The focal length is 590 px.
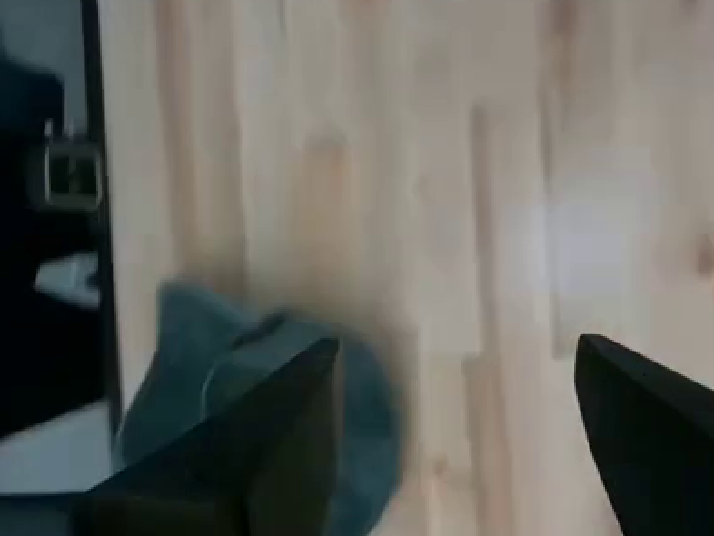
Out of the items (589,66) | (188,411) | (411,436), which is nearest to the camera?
(589,66)

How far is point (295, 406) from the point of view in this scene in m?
0.078

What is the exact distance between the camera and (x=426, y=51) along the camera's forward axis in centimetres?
37.6

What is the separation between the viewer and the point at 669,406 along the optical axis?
0.235 ft

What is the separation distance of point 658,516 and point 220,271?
1.361 feet

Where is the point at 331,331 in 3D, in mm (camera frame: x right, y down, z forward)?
(-17, 44, 413)

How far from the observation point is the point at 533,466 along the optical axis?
347 mm

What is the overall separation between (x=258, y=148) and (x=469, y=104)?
0.163 metres

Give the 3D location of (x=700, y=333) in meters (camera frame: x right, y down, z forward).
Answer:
(0.185, 0.035, 0.300)

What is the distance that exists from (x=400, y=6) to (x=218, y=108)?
16.1cm

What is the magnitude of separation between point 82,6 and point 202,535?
22.89 inches

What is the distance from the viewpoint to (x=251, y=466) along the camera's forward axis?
0.064 meters

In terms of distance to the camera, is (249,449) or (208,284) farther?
(208,284)

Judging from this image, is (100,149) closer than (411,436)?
No

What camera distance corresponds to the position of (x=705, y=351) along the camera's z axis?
0.980 feet

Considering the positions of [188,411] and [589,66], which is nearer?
[589,66]

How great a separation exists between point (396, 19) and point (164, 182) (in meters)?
0.228

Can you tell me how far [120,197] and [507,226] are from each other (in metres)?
0.331

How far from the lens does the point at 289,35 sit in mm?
427

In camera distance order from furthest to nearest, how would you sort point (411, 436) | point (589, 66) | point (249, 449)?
1. point (411, 436)
2. point (589, 66)
3. point (249, 449)

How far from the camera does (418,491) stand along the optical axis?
0.384 m

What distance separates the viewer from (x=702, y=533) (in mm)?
65

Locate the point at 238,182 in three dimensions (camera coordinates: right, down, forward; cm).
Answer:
(-8.7, -6.4, 45.3)
